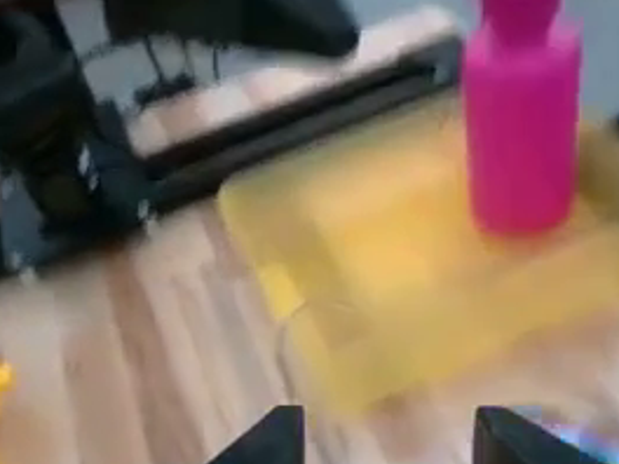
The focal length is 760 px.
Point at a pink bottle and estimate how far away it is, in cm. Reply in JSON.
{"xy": [521, 55], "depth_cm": 44.9}
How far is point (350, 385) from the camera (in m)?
0.46
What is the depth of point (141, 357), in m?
0.54
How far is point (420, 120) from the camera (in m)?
0.58
